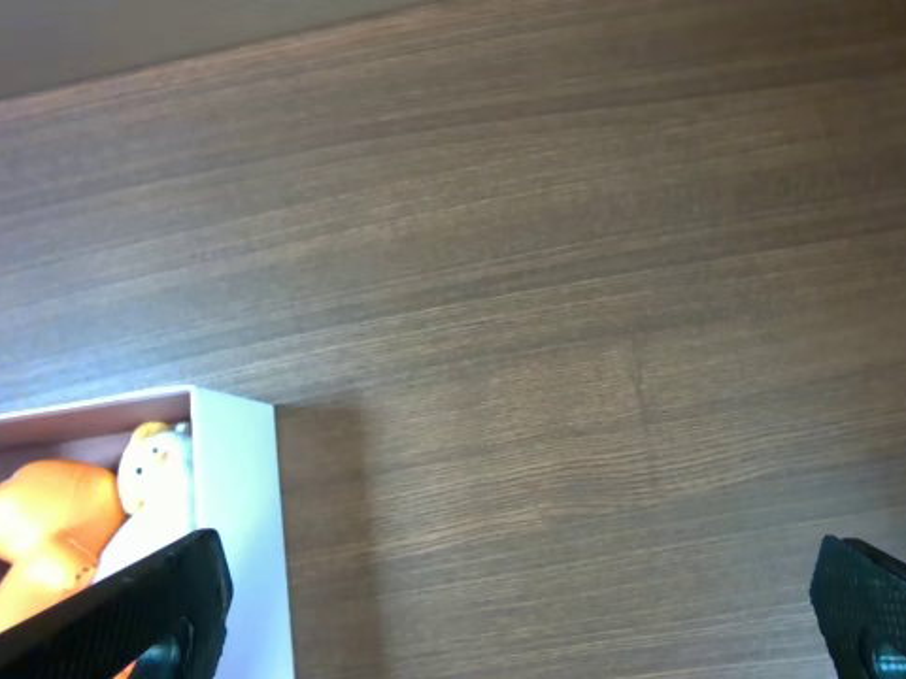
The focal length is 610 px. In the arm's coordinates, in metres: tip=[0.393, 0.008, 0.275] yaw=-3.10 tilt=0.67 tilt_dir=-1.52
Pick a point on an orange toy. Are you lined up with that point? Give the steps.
Orange toy: pixel (48, 515)
Where the gripper would land if lowered vertically: (541, 506)
Offset right in the picture ≈ -0.265 m
Offset up in the picture ≈ -0.005 m
Picture right, in the arm's axes = (cos(yaw), sin(yaw)) = (cos(-3.10), sin(-3.10)) = (-0.999, -0.042)
Picture up, in the arm's axes = (-sin(yaw), cos(yaw)) = (0.042, -0.999)
Move = offset right × picture right + offset up × picture up = -0.265 × (-0.999, -0.042) + (-0.005) × (0.042, -0.999) = (0.265, 0.016) m
Goal = tip + move = (0.393, 0.008) + (0.265, 0.016) = (0.658, 0.024) m
Length of the move = √(0.265² + 0.016²) = 0.265 m
Lined up (within 0.02 m)? 0.265 ≥ 0.02, so no
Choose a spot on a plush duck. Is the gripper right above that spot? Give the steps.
Plush duck: pixel (157, 455)
Where the gripper would land if lowered vertically: (541, 506)
Offset right in the picture ≈ -0.222 m
Offset up in the picture ≈ 0.028 m
Picture right, in the arm's axes = (cos(yaw), sin(yaw)) = (cos(-3.10), sin(-3.10)) = (-0.999, -0.042)
Picture up, in the arm's axes = (-sin(yaw), cos(yaw)) = (0.042, -0.999)
Move = offset right × picture right + offset up × picture up = -0.222 × (-0.999, -0.042) + 0.028 × (0.042, -0.999) = (0.223, -0.019) m
Goal = tip + move = (0.393, 0.008) + (0.223, -0.019) = (0.616, -0.011) m
Length of the move = √(0.223² + (-0.019)²) = 0.224 m
Lined up (within 0.02 m)? 0.224 ≥ 0.02, so no
